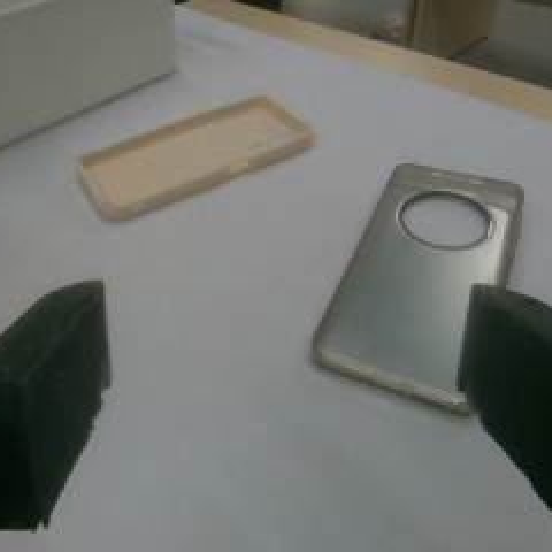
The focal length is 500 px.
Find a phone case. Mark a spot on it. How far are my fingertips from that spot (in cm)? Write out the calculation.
Where the fingertips would meet: pixel (277, 305), depth ≈ 11.2 cm
Phone case: pixel (182, 157), depth ≈ 37.4 cm
Ahead = object depth - fingertip depth = 37.4 - 11.2 = 26.2 cm
Right of the fingertips ≈ -5.0 cm
Down from the fingertips ≈ -9.5 cm
Straight-line distance = sqrt(ahead^2 + right^2 + down^2) = sqrt(26.2^2 + (-5.0)^2 + (-9.5)^2) = 28.3 cm
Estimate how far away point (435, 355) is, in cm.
23.9
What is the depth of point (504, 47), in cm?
203.5
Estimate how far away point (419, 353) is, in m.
0.24
